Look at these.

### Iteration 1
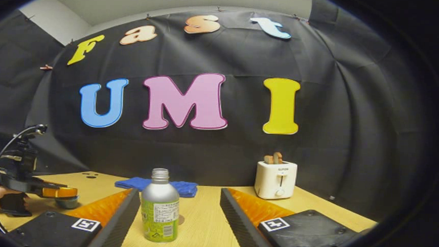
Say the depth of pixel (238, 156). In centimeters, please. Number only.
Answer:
65.9
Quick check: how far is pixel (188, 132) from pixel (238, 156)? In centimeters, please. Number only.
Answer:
24.2
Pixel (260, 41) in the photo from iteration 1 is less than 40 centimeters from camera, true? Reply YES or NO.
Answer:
NO
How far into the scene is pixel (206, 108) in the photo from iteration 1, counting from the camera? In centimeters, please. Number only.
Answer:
65.7

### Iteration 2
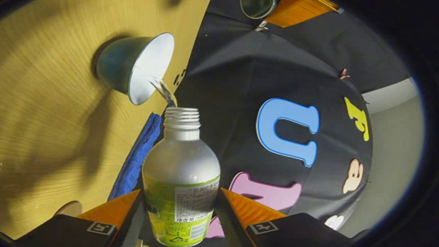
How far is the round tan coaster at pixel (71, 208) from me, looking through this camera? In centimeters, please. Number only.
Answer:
9.5
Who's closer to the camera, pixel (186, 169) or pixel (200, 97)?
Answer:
pixel (186, 169)
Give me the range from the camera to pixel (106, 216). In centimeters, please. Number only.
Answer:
6.3
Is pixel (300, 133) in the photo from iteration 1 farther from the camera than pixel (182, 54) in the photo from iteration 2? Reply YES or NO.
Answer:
YES
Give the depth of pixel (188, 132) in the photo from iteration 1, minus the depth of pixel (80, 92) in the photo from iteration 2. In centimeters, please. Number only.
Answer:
55.5
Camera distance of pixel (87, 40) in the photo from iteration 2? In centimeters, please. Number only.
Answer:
7.0
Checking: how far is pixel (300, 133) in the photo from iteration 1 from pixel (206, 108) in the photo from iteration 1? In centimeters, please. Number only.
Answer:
47.6
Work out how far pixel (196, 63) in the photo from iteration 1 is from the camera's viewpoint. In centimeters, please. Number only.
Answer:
67.1
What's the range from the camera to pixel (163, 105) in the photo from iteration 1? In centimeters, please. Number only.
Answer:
64.6
